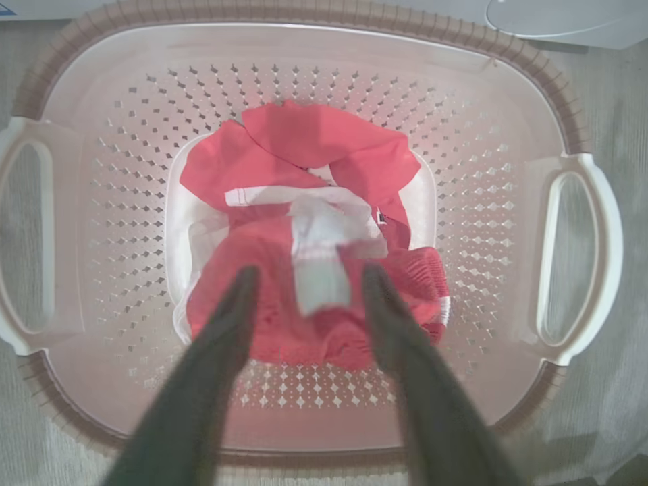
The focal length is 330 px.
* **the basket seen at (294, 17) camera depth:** 17.6 centimeters
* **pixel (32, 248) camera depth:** 31.8 centimeters
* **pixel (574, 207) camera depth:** 36.8 centimeters
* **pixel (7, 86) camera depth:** 30.4 centimeters
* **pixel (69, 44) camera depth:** 17.1 centimeters
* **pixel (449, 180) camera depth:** 24.9 centimeters
